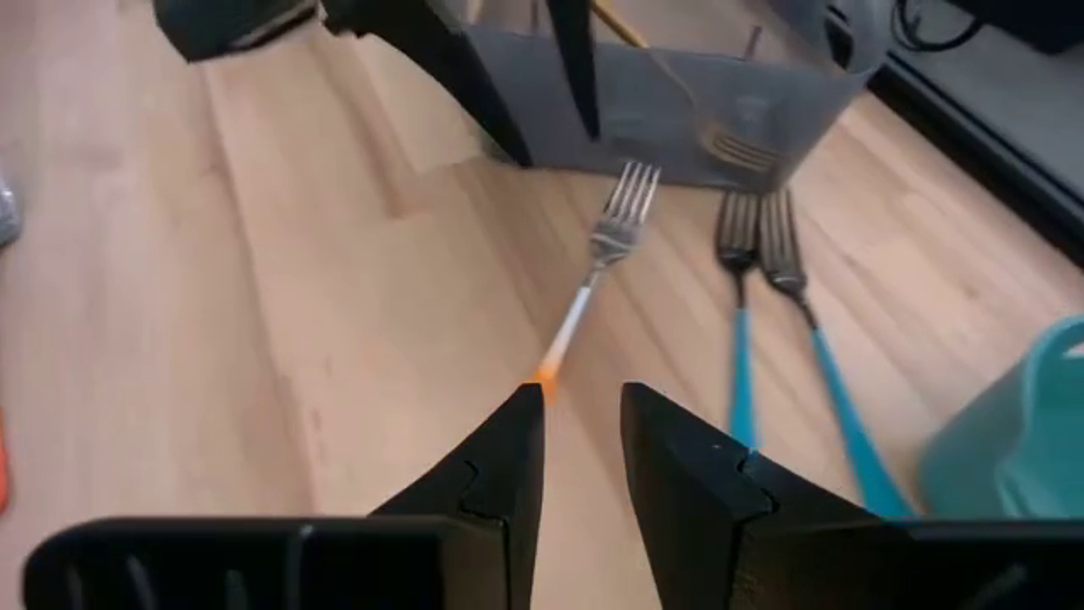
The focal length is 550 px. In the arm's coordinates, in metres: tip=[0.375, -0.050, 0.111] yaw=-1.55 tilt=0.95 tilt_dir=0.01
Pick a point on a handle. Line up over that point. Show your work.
Handle: pixel (886, 502)
Going straight down, the gripper lands at: (562, 532)
Gap right in the picture ≈ 0.130 m
Gap up in the picture ≈ 0.012 m
Picture right, in the arm's axes = (cos(yaw), sin(yaw)) = (cos(-1.55), sin(-1.55)) = (0.021, -1.000)
Picture up, in the arm's axes = (-sin(yaw), cos(yaw)) = (1.000, 0.021)
Move = gap right * picture right + gap up * picture up = 0.130 * (0.021, -1.000) + 0.012 * (1.000, 0.021) = (0.015, -0.130) m
Goal = tip + move = (0.375, -0.050) + (0.015, -0.130) = (0.390, -0.180) m
Length of the move = sqrt(0.015^2 + (-0.130)^2) = 0.131 m
Lined up already (within 0.02 m)? 0.131 >= 0.02, so no
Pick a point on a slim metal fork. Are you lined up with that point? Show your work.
Slim metal fork: pixel (781, 255)
Going straight down, the gripper lands at: (562, 532)
Gap right in the picture ≈ 0.115 m
Gap up in the picture ≈ 0.134 m
Picture right, in the arm's axes = (cos(yaw), sin(yaw)) = (cos(-1.55), sin(-1.55)) = (0.021, -1.000)
Picture up, in the arm's axes = (-sin(yaw), cos(yaw)) = (1.000, 0.021)
Move = gap right * picture right + gap up * picture up = 0.115 * (0.021, -1.000) + 0.134 * (1.000, 0.021) = (0.136, -0.112) m
Goal = tip + move = (0.375, -0.050) + (0.136, -0.112) = (0.511, -0.162) m
Length of the move = sqrt(0.136^2 + (-0.112)^2) = 0.176 m
Lined up (within 0.02 m)? 0.176 >= 0.02, so no
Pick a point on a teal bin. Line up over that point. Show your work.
Teal bin: pixel (1003, 460)
Going straight down, the gripper lands at: (562, 532)
Gap right in the picture ≈ 0.134 m
Gap up in the picture ≈ 0.010 m
Picture right, in the arm's axes = (cos(yaw), sin(yaw)) = (cos(-1.55), sin(-1.55)) = (0.021, -1.000)
Picture up, in the arm's axes = (-sin(yaw), cos(yaw)) = (1.000, 0.021)
Move = gap right * picture right + gap up * picture up = 0.134 * (0.021, -1.000) + 0.010 * (1.000, 0.021) = (0.013, -0.134) m
Goal = tip + move = (0.375, -0.050) + (0.013, -0.134) = (0.388, -0.184) m
Length of the move = sqrt(0.013^2 + (-0.134)^2) = 0.135 m
Lined up already (within 0.02 m)? 0.135 >= 0.02, so no
